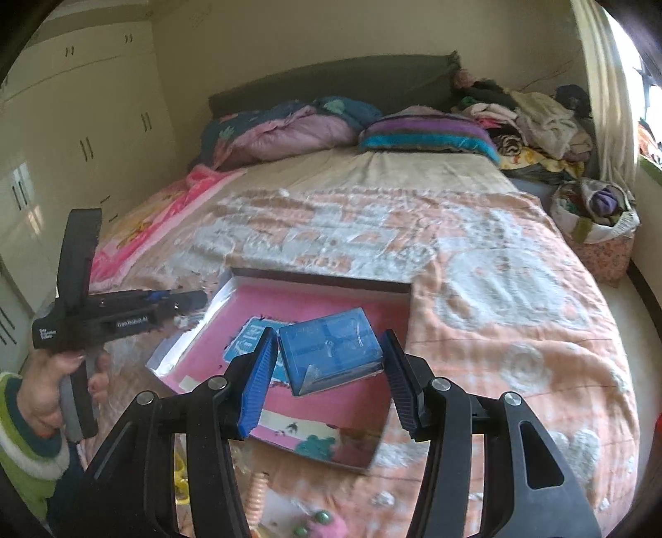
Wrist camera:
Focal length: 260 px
**does pixel (535,291) exceed 7 inches in distance from the camera
Yes or no?**
yes

**does pixel (190,92) exceed 40 inches in distance from the camera
Yes or no?**
yes

**How far does pixel (494,129) lie from the point of view of this shot?**
approximately 40.6 inches

**If I drew a straight line from pixel (383,95) to pixel (373,383), how long would it be?**
approximately 75.2 inches

**Distance of pixel (432,211) from the lens?**
approximately 20.9 inches

**Pixel (373,383) or pixel (383,95): which one is nearer the camera?**
pixel (373,383)

